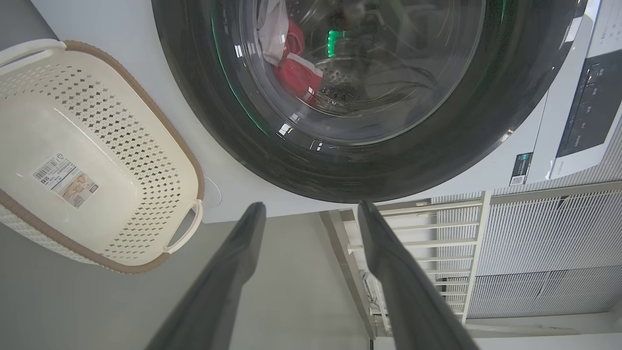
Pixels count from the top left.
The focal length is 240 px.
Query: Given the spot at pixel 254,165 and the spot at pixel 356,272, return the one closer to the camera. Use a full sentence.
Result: Of the spot at pixel 356,272 and the spot at pixel 254,165, the one nearer the lens is the spot at pixel 254,165.
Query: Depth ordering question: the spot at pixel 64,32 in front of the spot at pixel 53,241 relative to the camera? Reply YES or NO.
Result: NO
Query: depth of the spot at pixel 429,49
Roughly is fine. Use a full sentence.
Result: Relative to the camera, the spot at pixel 429,49 sits at a depth of 35 cm.
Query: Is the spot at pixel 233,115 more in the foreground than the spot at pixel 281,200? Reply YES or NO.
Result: YES
